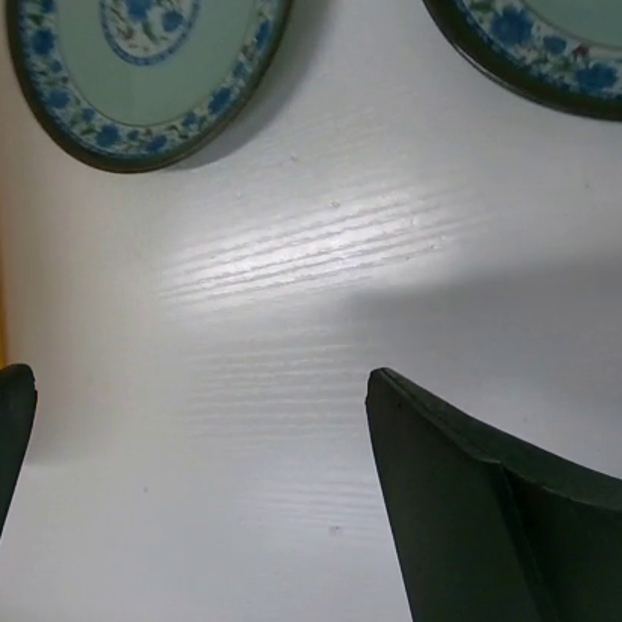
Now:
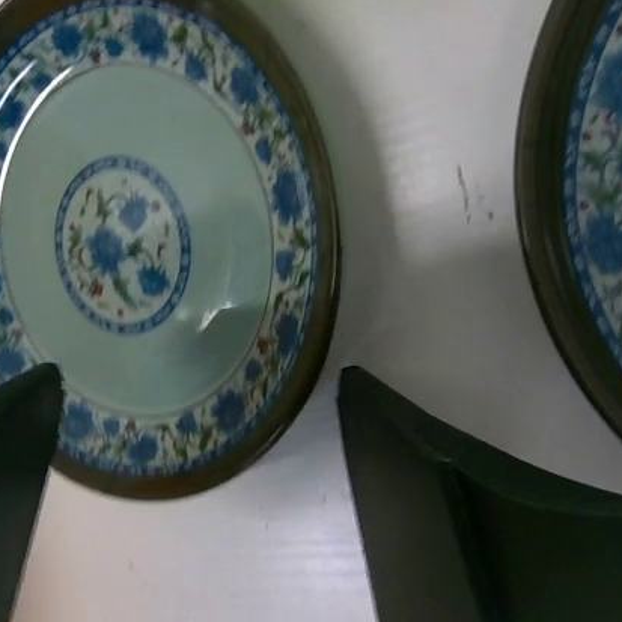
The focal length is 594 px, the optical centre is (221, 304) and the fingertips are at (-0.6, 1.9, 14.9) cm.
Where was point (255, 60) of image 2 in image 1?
out of view
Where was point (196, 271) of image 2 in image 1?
[203, 8]
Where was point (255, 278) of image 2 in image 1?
[243, 5]
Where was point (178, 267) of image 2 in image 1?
[191, 6]
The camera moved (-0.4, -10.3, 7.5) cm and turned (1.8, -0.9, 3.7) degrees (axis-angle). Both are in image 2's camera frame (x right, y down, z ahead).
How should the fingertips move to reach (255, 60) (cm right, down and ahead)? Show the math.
Same point in image 1: out of view, so can't triangulate
Depth ≈ 14.1 cm
Right of the camera = (x − centre x) × depth ÷ focal length = (255 − 221) × 14.1 ÷ 594 = 0.8 cm
Down from the camera = (y − centre y) × depth ÷ focal length = (60 − 304) × 14.1 ÷ 594 = -5.8 cm
From the fingertips = (right, down, depth) − fingertips = (0.8, -5.8, 14.1) − (-0.6, 1.9, 14.9) = (1.4, -7.7, -0.8) cm
Between the fingers? no
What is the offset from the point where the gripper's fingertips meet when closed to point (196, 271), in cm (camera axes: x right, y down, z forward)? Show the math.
Same point in image 1: (203, 8)
Lens distortion: small
Corrected for the turn = (203, 8) rotated by (-1.8, 0.9, -3.7) degrees = (194, 33)
Shift in y = 33 − 271 = -238 px
Pixels from centre = 33 − 304 = -271 px
Depth = (focal length × move down − pixels from centre × move ahead) ÷ shift = (594 × (-10.3) − (-271) × 7.5) ÷ (-238) = (-6118.2 − (-2032.5)) ÷ (-238) = -4085.7 ÷ (-238) = 17.2 cm
Right of the camera = (x − centre x) × depth ÷ focal length = (196 − 221) × 17.2 ÷ 594 = -0.7 cm
Down from the camera = (y − centre y) × depth ÷ focal length = (271 − 304) × 17.2 ÷ 594 = -1.0 cm
From the fingertips = (right, down, depth) − fingertips = (-0.7, -1.0, 17.2) − (-0.6, 1.9, 14.9) = (-0.1, -2.9, 2.3) cm
Between the fingers? no
